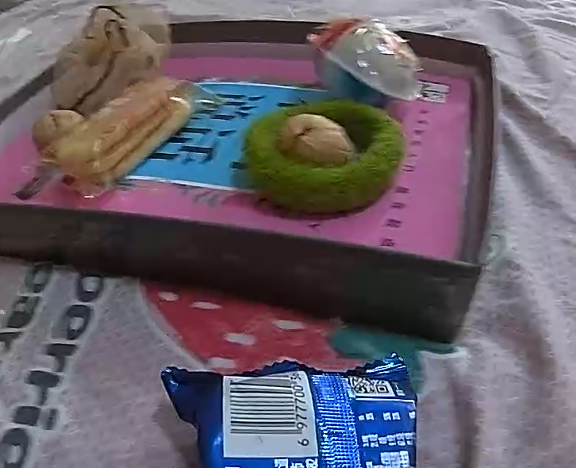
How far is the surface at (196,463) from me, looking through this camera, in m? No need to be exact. I'd estimate 0.12 m.
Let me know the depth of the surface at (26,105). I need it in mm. 314 mm from the camera.
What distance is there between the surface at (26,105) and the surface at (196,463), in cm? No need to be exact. Approximately 30 cm.
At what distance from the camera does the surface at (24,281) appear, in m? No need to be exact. 0.20 m.
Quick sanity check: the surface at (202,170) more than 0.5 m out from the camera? no
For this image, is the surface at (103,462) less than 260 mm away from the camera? yes
